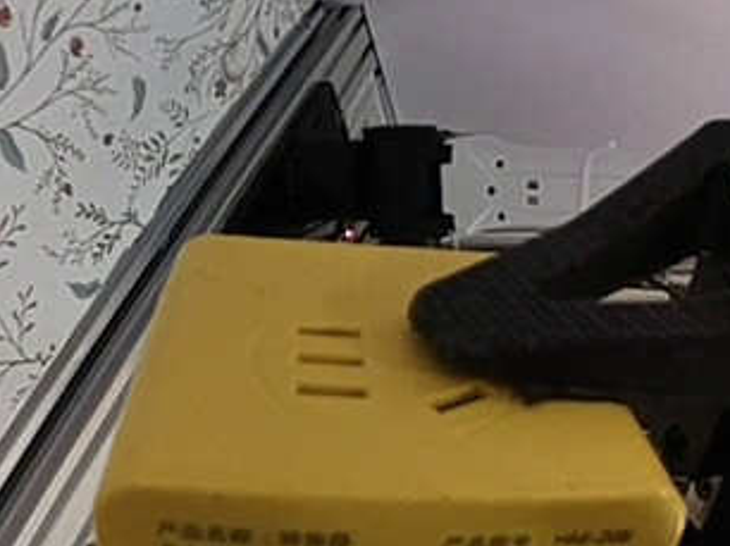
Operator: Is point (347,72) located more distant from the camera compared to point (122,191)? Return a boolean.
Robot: True
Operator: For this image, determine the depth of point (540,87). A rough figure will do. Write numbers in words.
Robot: Thirty inches
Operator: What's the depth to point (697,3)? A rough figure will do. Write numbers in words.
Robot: Twenty-five inches
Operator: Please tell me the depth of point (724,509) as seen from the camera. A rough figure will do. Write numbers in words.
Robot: Six inches
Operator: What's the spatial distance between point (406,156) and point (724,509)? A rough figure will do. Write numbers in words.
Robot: Seventeen inches
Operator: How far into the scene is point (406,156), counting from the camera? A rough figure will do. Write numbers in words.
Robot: Twenty-two inches
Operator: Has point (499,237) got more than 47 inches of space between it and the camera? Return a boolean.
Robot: False
